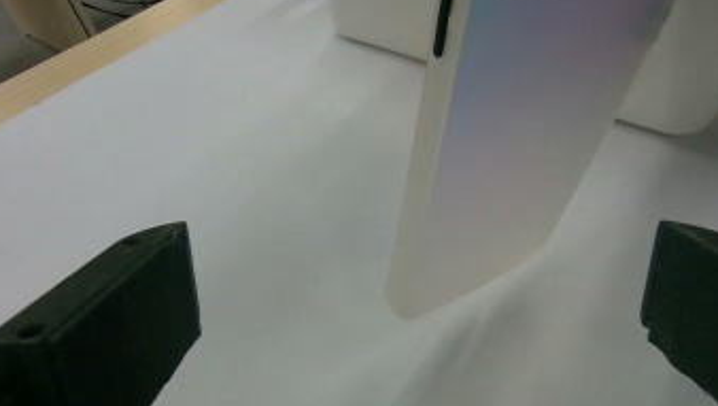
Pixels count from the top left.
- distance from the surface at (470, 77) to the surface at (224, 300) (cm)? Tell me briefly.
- Close to 16.2 centimeters.
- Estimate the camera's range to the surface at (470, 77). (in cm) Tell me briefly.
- It's about 10.1 centimeters away.
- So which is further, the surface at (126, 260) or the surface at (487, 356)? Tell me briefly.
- The surface at (487, 356) lies farther out.
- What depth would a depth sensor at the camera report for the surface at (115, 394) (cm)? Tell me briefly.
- 7.0 centimeters or so.
